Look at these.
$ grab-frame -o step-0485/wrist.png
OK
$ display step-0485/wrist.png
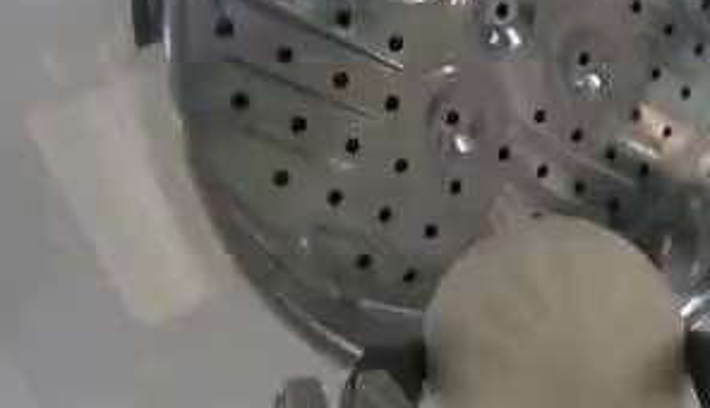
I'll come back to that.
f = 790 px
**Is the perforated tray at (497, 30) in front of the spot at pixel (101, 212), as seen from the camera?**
Yes

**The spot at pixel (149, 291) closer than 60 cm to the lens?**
Yes

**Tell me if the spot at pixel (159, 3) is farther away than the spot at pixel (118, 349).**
No

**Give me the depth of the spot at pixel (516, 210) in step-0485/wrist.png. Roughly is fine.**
36 cm

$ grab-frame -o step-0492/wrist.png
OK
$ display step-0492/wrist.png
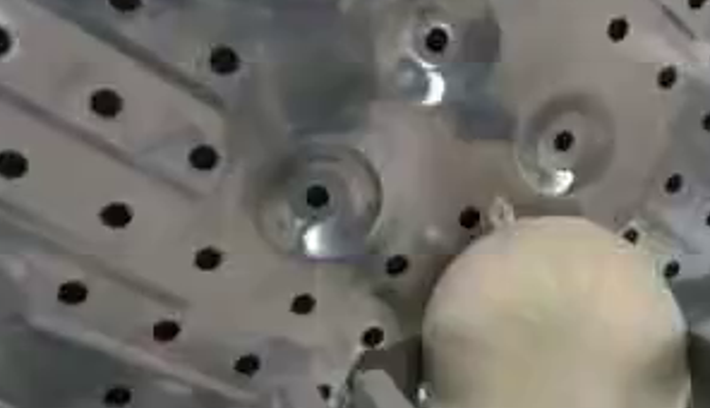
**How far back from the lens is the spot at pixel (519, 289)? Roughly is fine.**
19 cm

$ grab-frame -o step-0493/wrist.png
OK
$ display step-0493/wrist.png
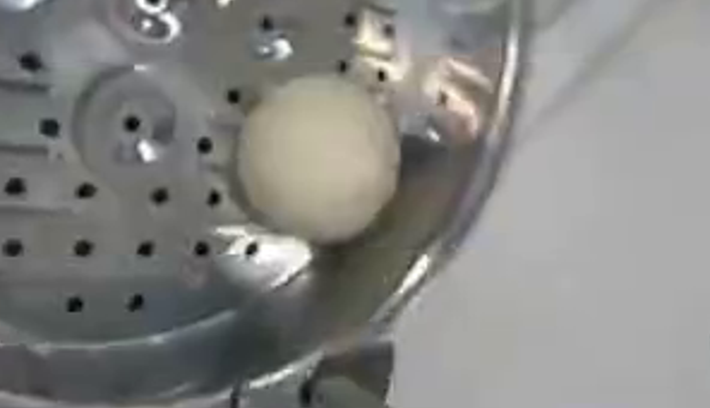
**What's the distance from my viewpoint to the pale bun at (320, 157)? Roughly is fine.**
34 cm

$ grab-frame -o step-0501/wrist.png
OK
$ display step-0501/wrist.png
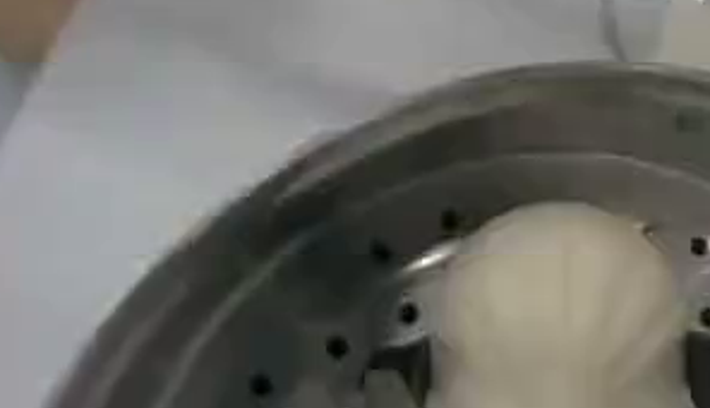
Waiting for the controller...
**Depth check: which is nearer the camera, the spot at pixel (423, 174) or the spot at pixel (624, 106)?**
The spot at pixel (624, 106)

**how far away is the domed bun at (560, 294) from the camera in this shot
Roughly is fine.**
18 cm

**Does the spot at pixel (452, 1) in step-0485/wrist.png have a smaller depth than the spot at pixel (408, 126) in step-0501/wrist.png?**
No

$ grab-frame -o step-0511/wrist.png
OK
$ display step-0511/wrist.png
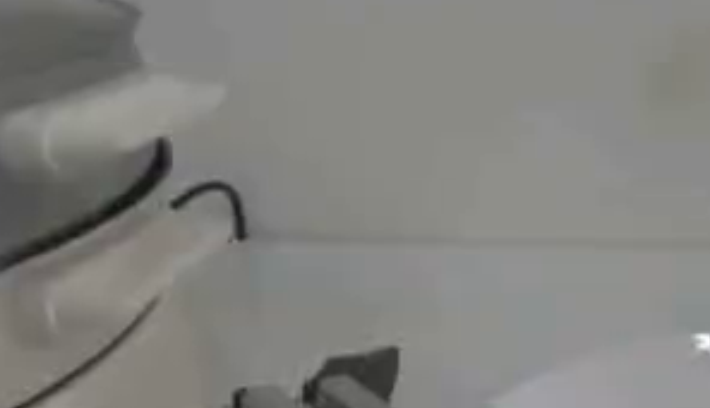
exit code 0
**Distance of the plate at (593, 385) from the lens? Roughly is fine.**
42 cm

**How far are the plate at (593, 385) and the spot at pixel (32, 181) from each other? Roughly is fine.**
29 cm

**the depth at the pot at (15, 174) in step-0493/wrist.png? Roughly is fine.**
31 cm

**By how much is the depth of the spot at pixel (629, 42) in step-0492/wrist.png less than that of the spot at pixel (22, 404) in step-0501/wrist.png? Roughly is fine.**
20 cm

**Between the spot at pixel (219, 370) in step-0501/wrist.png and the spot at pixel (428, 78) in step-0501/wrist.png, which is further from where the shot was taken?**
The spot at pixel (428, 78) in step-0501/wrist.png

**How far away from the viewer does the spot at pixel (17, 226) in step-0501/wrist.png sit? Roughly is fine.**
43 cm

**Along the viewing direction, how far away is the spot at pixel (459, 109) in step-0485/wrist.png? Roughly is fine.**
34 cm

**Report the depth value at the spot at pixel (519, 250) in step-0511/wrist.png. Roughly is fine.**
62 cm

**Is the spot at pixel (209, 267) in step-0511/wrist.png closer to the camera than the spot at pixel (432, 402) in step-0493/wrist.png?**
No

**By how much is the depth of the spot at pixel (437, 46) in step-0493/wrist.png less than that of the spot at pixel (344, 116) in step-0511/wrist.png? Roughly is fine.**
25 cm

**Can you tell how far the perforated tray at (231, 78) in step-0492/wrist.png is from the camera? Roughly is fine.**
19 cm

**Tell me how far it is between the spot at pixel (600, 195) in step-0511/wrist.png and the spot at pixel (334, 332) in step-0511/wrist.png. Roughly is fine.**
24 cm

